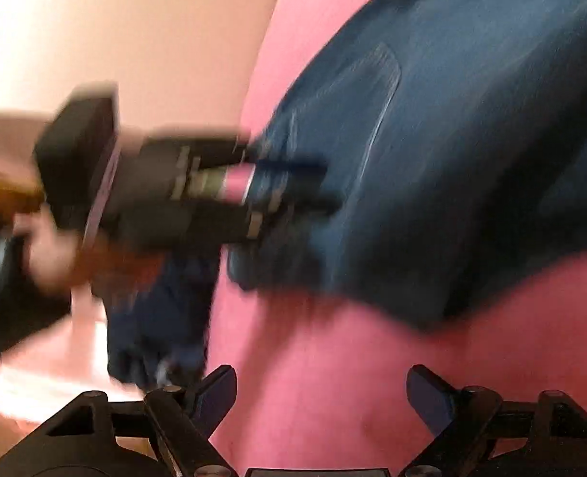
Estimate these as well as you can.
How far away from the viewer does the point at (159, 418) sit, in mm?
Roughly 74 mm from the viewpoint.
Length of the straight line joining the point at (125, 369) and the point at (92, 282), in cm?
My estimate is 61.8 cm.
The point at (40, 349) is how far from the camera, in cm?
I'd estimate 129.9 cm.
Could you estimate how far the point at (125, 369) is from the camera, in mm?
About 740 mm from the camera.
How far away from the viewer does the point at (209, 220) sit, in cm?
It's 21.5 cm away.
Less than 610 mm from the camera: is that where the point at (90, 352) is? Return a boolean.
False
